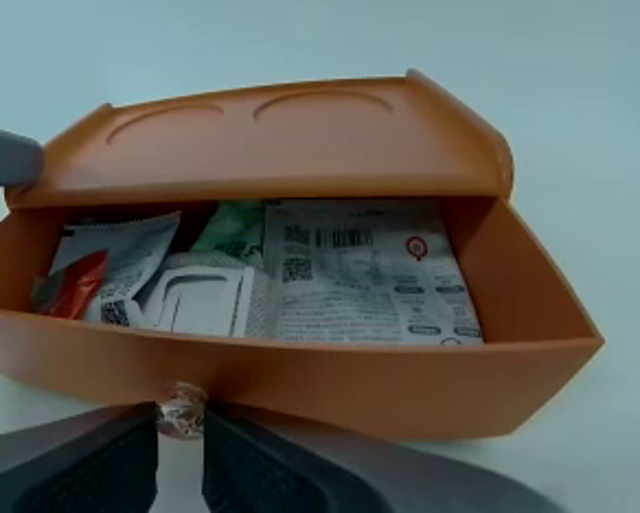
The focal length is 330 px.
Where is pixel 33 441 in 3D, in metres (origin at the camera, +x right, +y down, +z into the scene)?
(-0.063, 0.046, 0.052)

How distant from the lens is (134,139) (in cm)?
15.8

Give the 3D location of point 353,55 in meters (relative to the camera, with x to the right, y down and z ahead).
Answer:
(0.052, -0.230, 0.369)

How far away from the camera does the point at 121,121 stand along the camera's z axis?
18.0 cm

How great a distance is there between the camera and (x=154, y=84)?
1.432 ft

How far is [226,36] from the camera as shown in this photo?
375 millimetres

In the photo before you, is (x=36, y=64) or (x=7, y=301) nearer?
(x=7, y=301)

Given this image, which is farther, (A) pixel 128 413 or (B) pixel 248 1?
(B) pixel 248 1

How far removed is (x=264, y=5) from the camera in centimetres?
34.2

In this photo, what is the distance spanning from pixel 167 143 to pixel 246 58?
0.315m

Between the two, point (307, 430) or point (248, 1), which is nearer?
point (307, 430)

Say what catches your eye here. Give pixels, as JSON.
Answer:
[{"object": "drawer", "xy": [255, 345]}]

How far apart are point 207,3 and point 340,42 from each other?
0.586 ft

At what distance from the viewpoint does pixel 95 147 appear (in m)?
0.150

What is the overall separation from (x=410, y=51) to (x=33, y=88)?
0.689 metres

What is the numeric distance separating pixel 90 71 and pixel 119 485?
0.626m

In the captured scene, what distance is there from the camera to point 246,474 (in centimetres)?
8.0

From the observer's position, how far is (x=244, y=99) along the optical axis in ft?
0.627
